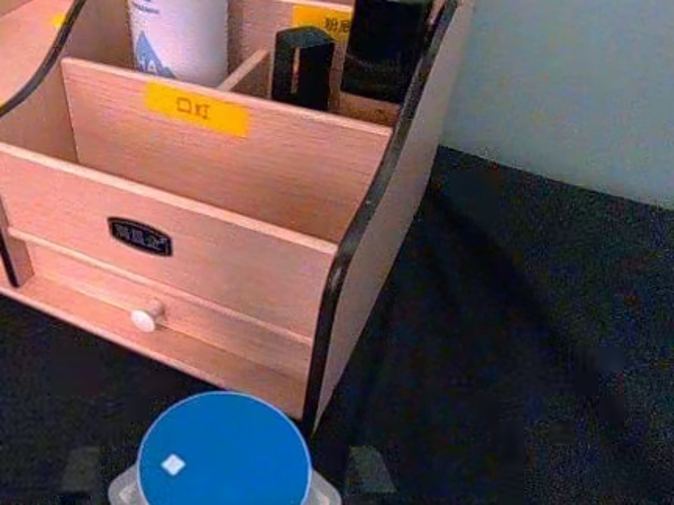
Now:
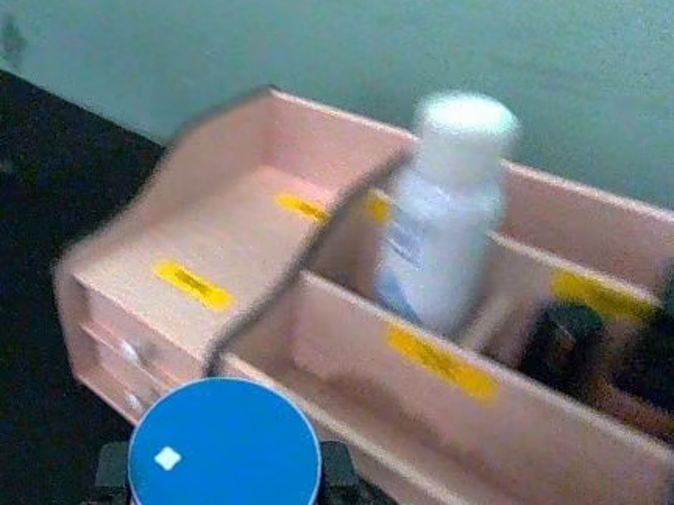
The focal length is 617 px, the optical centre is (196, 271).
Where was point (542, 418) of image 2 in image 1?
[288, 133]
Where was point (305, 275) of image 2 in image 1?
[65, 62]
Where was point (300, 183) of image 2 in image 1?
hidden
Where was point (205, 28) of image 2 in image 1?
out of view
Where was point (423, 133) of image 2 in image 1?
out of view
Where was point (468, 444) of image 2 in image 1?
[242, 188]
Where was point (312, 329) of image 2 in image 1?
[86, 118]
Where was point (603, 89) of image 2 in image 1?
out of view
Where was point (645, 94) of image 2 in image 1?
out of view
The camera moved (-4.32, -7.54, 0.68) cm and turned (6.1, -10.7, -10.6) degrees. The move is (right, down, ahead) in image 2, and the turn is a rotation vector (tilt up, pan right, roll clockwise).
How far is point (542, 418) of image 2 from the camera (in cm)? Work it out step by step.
Same point in image 1: (288, 133)
Lens distortion: small
With the camera's turn undone = (288, 133) rotated by (-6.1, 10.7, 10.6) degrees = (426, 226)
Parallax in y = 226 - 418 = -192 px
Pixels from centre = 226 - 271 = -45 px
Depth = (focal length * move down - pixels from centre * move ahead) / parallax = (617 * (-7.54) - (-45) * 0.68) / (-192) = (-4652.18 - (-30.6)) / (-192) = -4621.58 / (-192) = 24.1 cm
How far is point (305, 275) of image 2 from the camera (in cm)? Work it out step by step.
Same point in image 1: (65, 62)
Lens distortion: small
With the camera's turn undone = (65, 62) rotated by (-6.1, 10.7, 10.6) degrees = (216, 126)
Parallax in y = 126 - 275 = -149 px
Pixels from centre = 126 - 271 = -145 px
Depth = (focal length * move down - pixels from centre * move ahead) / parallax = (617 * (-7.54) - (-145) * 0.68) / (-149) = (-4652.18 - (-98.6)) / (-149) = -4553.58 / (-149) = 30.6 cm
